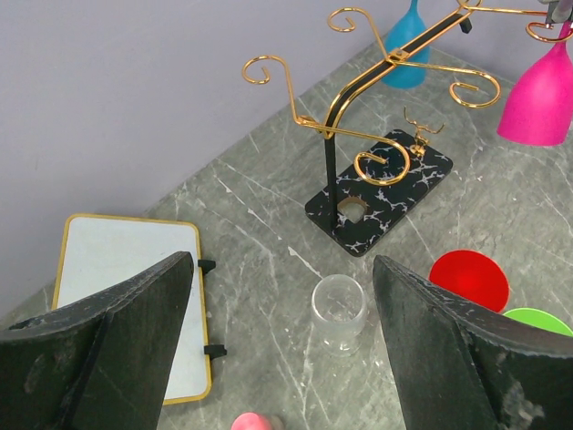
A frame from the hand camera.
measured depth of the point at column 275, row 402 = 20.1 inches
the point at column 423, row 405 z-depth = 3.9 inches
3D dist the point at column 423, row 405 to the point at column 275, row 402 = 18.4 inches
camera distance difference the point at column 469, row 80 vs the point at column 510, row 229 = 7.6 inches
camera-to-point at column 494, row 172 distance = 25.7 inches
point-to-point distance the point at column 320, row 172–the point at column 494, row 172 = 12.6 inches
